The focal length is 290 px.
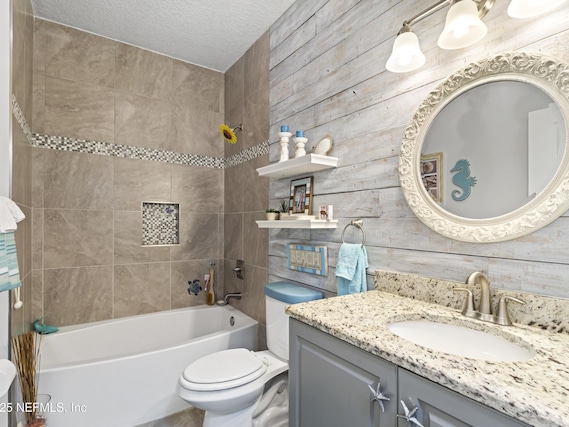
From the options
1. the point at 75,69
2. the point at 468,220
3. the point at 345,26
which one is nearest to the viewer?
the point at 468,220

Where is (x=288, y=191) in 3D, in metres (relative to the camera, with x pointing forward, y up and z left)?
(2.06, 0.16, -0.03)

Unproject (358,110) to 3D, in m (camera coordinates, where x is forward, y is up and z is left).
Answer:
(1.51, 0.54, -0.39)

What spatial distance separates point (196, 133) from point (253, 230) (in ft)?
3.89

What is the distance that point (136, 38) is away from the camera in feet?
8.16

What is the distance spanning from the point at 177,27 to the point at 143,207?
150cm

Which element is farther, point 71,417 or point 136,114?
point 136,114

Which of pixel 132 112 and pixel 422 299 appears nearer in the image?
pixel 422 299

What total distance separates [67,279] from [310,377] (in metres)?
2.22

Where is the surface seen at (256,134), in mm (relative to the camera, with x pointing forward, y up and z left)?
(2473, 669, 233)

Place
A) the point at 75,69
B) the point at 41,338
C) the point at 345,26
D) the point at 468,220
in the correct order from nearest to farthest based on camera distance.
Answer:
1. the point at 468,220
2. the point at 345,26
3. the point at 41,338
4. the point at 75,69

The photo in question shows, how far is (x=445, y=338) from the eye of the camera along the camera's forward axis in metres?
0.99

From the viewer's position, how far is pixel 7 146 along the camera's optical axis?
138 centimetres

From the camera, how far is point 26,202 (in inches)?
74.9

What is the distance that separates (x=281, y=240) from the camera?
6.97ft

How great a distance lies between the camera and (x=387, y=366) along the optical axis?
0.76 metres

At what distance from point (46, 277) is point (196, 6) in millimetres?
2266

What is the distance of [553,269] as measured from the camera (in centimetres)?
86

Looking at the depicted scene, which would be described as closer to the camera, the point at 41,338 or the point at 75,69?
the point at 41,338

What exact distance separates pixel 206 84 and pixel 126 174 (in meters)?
1.18

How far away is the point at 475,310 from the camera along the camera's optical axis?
97 centimetres

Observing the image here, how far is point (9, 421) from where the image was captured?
55.8 inches

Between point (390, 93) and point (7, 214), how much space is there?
166 centimetres
